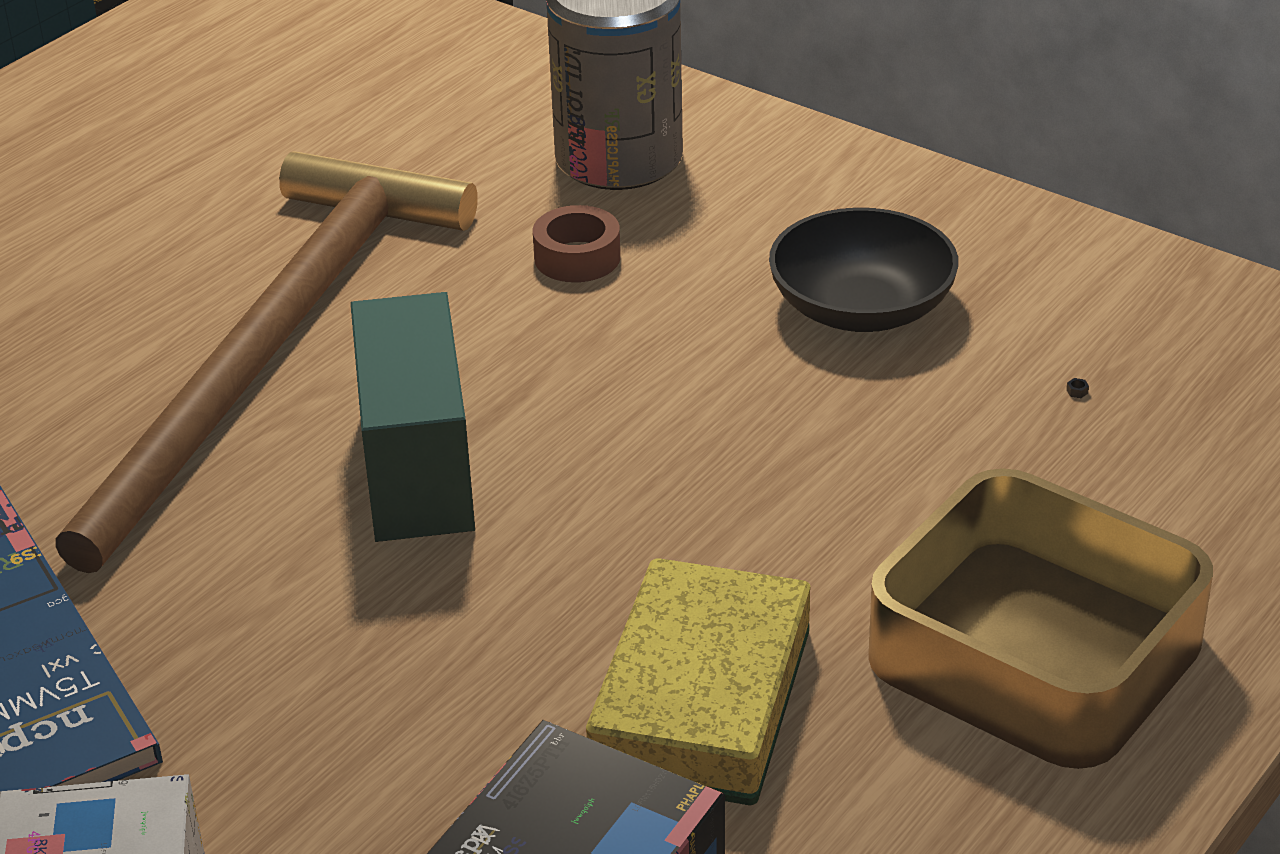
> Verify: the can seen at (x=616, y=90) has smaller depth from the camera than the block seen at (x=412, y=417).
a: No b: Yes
a
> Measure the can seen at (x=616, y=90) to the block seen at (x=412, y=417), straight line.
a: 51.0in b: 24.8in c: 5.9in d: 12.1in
d
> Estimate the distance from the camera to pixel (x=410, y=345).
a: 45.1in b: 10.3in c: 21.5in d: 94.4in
a
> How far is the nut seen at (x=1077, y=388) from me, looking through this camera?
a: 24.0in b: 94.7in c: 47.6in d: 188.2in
c
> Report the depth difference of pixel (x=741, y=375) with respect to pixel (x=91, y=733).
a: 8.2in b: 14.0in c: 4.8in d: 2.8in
a
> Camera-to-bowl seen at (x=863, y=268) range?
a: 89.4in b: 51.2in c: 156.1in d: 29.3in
b
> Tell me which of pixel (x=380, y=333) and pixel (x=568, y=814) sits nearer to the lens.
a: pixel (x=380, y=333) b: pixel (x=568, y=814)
b
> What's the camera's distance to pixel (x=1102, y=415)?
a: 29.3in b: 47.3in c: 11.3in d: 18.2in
b
